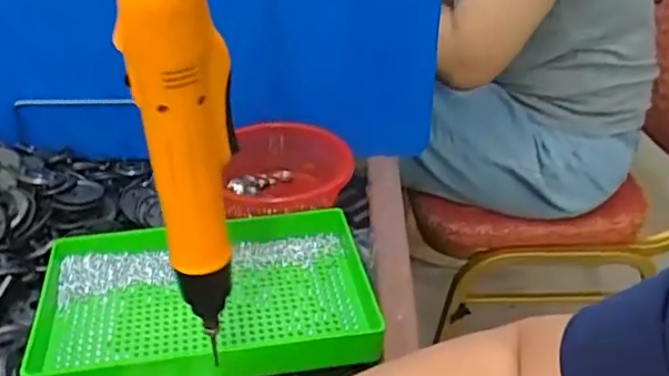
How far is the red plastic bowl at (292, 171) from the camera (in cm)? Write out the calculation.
Edge pixels: (224, 171), (354, 171)
True span ~ 12.5 cm
Span in the image = 354 - 224 = 130 px
Focal length ~ 660 px
Depth = focal length * true span / span in the image = 660 * 12.5 / 130 = 63.5 cm
